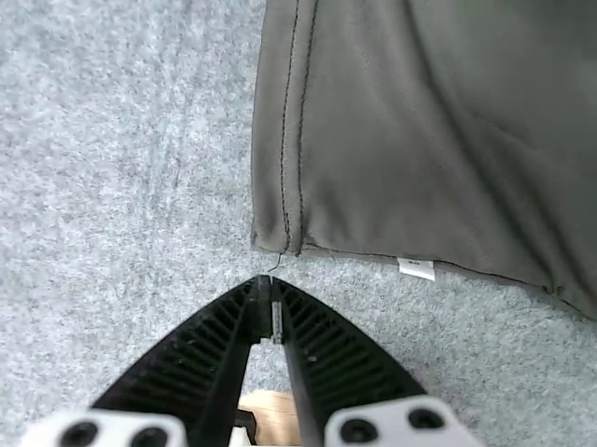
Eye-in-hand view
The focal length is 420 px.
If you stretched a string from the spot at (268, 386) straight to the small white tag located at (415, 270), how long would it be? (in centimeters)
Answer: 9.2 cm
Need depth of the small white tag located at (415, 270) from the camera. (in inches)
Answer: 7.6 in
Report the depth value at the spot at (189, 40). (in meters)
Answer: 0.163 m
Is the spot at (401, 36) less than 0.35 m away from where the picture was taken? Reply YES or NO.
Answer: YES
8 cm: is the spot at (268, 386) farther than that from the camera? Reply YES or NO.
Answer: YES
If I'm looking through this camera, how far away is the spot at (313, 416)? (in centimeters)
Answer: 7.9 cm
